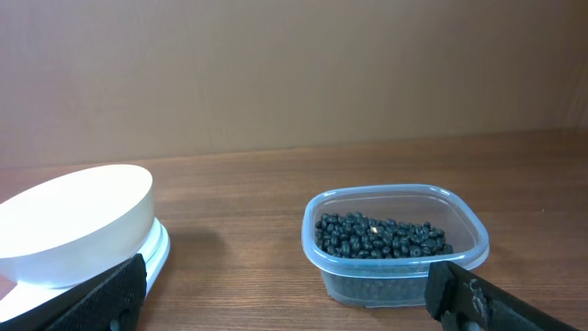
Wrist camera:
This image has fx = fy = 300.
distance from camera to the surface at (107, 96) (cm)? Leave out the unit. 60.9
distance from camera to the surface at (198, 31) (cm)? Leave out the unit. 54.1
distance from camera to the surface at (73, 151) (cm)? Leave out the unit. 67.5
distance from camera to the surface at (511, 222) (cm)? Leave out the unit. 36.6
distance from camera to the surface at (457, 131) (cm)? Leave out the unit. 59.3
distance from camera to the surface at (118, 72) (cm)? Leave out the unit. 58.5
